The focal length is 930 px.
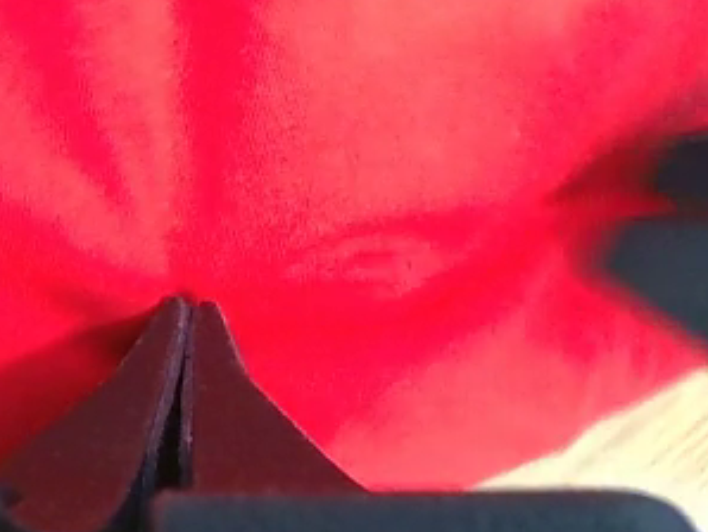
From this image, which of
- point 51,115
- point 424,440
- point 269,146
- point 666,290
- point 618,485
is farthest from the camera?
point 618,485

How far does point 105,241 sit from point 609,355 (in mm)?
131

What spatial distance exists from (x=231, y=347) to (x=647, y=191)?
119 millimetres

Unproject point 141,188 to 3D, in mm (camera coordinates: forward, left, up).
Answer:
(135, 31, 11)

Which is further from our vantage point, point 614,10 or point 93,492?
point 614,10

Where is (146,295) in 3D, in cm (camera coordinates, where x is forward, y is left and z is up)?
(14.2, 3.2, -0.5)

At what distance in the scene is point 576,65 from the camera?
7.44 inches

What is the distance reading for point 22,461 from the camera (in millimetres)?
82

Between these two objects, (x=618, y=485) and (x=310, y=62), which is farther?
(x=618, y=485)

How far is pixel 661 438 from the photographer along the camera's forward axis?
0.954ft

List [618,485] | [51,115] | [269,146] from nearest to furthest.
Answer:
1. [51,115]
2. [269,146]
3. [618,485]

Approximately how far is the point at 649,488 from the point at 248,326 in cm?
18.2

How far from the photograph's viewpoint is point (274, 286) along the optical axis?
157 millimetres

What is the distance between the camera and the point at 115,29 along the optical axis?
0.124m

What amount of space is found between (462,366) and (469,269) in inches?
0.75

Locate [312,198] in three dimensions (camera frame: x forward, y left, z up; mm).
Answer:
(151, 7, 11)

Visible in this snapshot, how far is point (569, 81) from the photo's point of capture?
18.9 cm

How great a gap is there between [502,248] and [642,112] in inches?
1.84

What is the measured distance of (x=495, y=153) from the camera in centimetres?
17.9

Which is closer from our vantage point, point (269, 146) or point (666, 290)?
point (269, 146)

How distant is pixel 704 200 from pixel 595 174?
0.071 ft

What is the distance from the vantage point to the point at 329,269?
161 millimetres

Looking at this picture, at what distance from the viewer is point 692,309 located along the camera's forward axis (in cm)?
16.8
